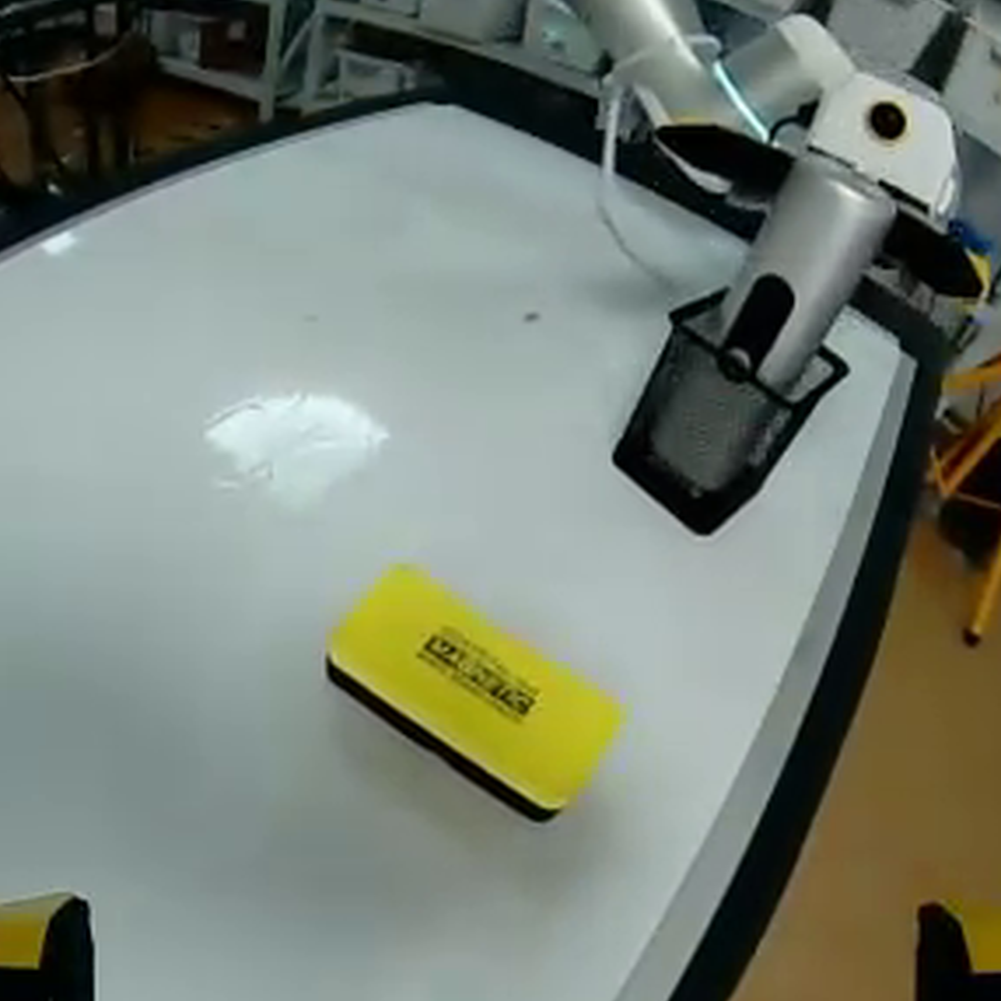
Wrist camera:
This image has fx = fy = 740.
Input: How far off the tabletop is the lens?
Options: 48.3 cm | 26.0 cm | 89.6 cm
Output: 26.0 cm
